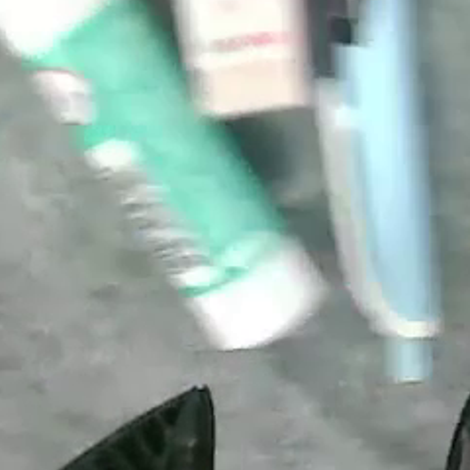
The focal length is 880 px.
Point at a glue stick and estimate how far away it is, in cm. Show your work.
Location: (138, 136)
Edge pixels: (81, 144), (181, 74)
Apparent size = sqrt((181 - 81)**2 + (144 - 74)**2) = 122 px
True size ~ 2.0 cm
Depth = focal length * true size / apparent size = 880 * 2.0 / 122 = 14.4 cm
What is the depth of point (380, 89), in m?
0.154
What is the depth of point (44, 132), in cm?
15.8
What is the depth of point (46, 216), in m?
0.163
